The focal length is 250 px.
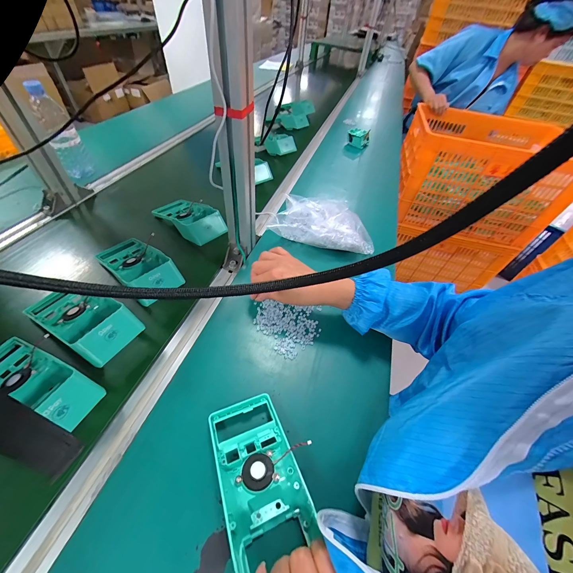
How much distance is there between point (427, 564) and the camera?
0.177m

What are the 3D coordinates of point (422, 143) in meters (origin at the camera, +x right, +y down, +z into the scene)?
(0.535, -0.565, 1.000)

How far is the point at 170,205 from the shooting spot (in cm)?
61.8

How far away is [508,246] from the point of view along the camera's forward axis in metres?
1.207

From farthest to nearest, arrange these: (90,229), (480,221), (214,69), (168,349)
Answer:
1. (480,221)
2. (90,229)
3. (168,349)
4. (214,69)

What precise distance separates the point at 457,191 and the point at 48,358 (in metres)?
1.440

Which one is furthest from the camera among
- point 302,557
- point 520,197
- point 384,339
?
point 520,197

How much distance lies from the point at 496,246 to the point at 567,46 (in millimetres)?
1160

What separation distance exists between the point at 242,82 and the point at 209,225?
271 millimetres

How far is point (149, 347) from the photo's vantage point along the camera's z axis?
38.7cm

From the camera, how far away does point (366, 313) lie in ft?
1.219

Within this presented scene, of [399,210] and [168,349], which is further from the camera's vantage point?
[399,210]

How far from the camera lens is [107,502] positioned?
0.268 metres

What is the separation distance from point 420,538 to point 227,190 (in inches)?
18.41

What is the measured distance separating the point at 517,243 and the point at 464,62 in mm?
887

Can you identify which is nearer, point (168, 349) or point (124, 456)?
point (124, 456)

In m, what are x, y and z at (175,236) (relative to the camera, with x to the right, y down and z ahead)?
(-0.245, -0.111, 0.561)

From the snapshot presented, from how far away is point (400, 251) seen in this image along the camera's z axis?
1354mm

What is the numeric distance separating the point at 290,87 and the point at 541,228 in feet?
6.705

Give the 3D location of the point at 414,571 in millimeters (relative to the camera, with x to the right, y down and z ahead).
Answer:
(91, 201, 180)

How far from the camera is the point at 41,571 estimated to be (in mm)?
234

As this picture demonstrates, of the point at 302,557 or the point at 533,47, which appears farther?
the point at 533,47

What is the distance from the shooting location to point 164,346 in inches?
15.11
